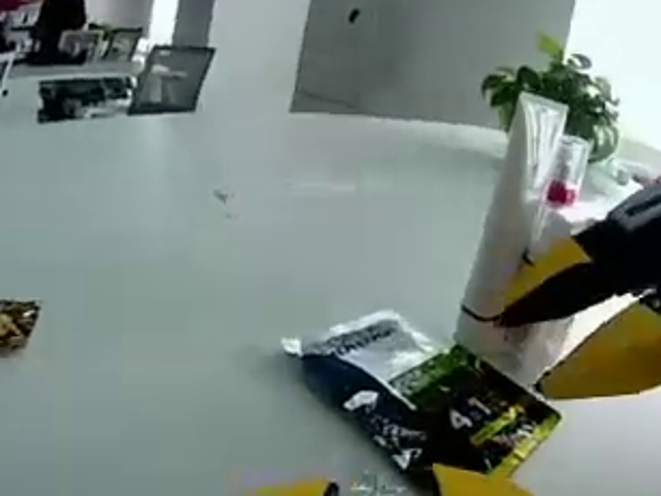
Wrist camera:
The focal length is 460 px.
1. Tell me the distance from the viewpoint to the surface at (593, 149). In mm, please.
about 1018 mm
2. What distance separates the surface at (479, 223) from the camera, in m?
about 0.600 m
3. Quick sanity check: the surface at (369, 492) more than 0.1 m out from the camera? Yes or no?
yes
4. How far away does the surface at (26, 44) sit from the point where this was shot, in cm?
about 305.8 cm
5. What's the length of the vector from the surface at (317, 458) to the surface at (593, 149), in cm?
about 111.6 cm
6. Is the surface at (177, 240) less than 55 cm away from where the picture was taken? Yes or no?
yes
